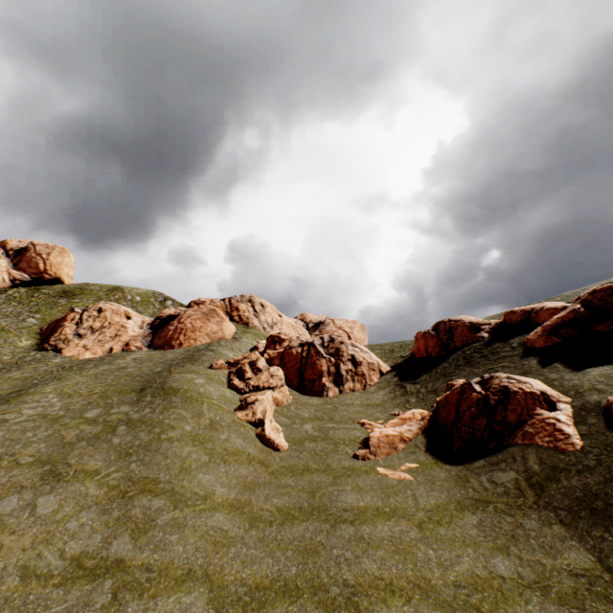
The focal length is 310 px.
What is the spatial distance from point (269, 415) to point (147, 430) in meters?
7.27

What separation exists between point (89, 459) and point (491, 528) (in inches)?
652

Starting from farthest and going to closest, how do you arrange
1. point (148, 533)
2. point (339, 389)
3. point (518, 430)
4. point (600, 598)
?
point (339, 389)
point (518, 430)
point (148, 533)
point (600, 598)

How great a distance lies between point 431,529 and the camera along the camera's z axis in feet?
34.4

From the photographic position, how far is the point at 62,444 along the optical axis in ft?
49.0

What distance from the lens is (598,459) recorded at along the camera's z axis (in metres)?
10.9

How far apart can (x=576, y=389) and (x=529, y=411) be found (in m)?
2.64

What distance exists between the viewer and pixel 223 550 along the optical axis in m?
10.2

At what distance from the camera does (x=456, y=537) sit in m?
9.97

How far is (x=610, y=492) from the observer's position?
379 inches

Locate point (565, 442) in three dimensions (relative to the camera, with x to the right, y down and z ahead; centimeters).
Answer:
(1022, 534, 1209)

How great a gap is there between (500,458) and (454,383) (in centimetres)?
638

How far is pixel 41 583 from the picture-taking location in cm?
898

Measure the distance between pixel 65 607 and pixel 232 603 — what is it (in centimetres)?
455

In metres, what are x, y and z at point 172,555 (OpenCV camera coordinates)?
(-4.31, 8.02, 9.89)

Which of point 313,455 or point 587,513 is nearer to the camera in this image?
point 587,513

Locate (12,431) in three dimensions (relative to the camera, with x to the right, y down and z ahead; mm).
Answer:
(-15318, 6522, 15992)

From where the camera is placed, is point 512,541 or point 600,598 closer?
point 600,598

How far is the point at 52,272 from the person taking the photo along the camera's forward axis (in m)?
60.4

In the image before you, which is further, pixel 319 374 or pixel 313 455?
pixel 319 374

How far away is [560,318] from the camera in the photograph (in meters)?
19.4

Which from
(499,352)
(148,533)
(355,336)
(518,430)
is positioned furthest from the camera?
(355,336)

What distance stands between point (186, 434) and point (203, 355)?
39.9ft
